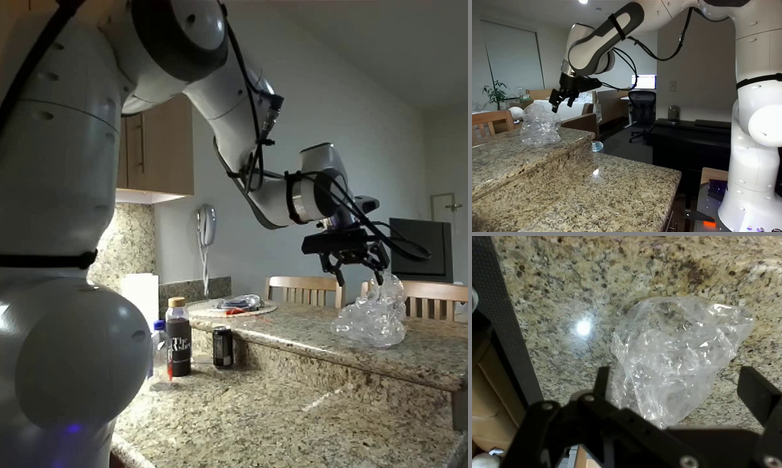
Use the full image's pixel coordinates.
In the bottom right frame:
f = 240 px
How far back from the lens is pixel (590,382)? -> 19.0 inches
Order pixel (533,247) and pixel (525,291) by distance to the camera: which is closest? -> pixel (533,247)
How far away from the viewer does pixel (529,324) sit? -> 14.6 inches
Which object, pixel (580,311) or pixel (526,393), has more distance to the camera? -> pixel (526,393)
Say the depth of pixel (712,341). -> 12.7 inches
